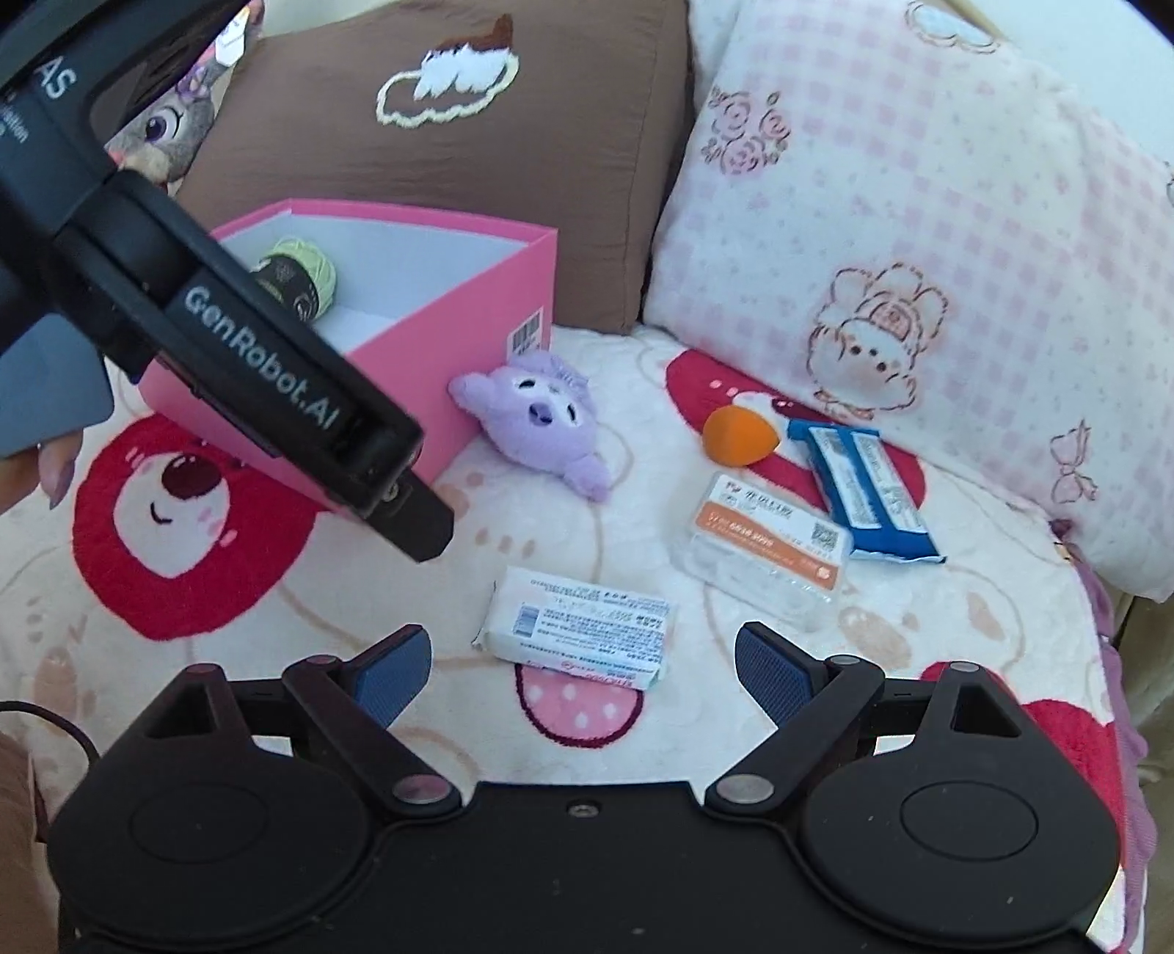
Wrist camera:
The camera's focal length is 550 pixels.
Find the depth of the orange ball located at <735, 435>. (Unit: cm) 33.4 cm
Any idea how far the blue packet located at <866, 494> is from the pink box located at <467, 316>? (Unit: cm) 26.7 cm
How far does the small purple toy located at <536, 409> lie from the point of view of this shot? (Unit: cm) 31.0 cm
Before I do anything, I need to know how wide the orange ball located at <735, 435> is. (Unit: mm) 44 mm
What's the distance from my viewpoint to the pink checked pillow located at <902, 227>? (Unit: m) 0.312 m
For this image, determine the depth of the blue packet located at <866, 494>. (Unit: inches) 12.6 in
